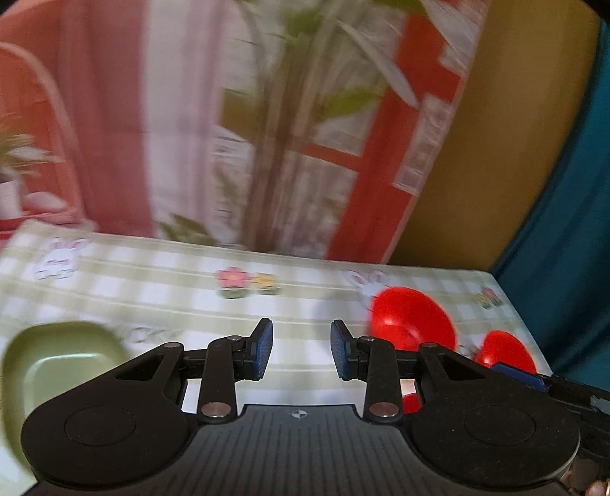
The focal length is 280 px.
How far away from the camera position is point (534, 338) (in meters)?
0.427

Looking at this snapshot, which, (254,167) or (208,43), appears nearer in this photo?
(208,43)

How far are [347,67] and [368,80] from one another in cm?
3.0

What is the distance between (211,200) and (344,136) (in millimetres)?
197

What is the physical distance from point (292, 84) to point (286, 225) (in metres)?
0.205

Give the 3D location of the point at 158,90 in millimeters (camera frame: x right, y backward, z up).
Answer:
(-162, -252, 185)

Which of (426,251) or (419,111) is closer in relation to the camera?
(419,111)

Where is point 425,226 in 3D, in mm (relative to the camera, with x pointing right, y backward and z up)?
(203, -441, 48)

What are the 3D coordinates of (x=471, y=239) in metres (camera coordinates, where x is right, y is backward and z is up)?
(0.321, -0.475, 0.030)

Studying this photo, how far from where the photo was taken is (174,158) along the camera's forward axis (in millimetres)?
324

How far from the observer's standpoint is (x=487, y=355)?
0.309 metres

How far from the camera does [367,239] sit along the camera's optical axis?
440 millimetres

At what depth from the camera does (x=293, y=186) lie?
0.375 m

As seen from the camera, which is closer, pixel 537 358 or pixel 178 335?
pixel 178 335

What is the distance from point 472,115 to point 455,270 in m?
0.292

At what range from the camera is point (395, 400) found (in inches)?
2.44

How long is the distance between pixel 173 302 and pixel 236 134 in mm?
209

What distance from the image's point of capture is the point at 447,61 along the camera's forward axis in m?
0.259

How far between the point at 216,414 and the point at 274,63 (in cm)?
31.4

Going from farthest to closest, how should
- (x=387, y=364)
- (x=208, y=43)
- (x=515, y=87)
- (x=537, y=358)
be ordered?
(x=537, y=358) > (x=515, y=87) > (x=208, y=43) > (x=387, y=364)

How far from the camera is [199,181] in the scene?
355 mm

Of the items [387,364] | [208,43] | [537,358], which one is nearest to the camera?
[387,364]

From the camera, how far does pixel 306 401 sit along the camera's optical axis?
0.249 m
